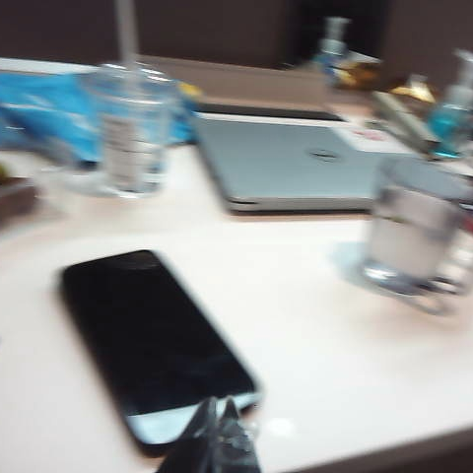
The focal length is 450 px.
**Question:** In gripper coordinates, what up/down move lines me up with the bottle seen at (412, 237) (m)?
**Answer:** The gripper should go 0.099 m down.

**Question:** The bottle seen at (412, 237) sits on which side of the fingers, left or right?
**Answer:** Right, judging by the image.

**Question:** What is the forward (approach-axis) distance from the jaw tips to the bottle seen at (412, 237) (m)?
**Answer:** Around 0.259 m forward.

